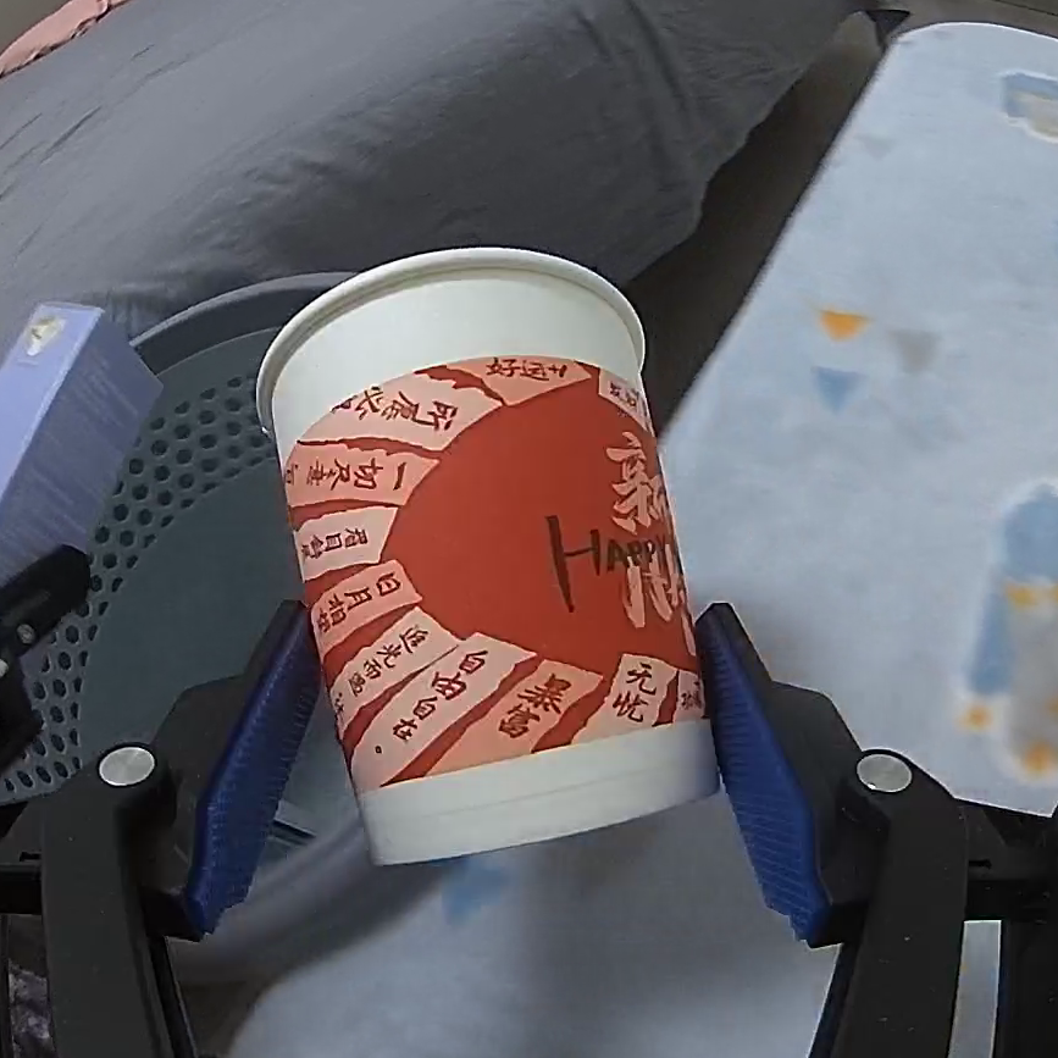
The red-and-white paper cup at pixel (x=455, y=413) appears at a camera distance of 0.101 m.
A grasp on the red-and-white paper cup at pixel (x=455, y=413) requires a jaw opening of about 0.055 m.
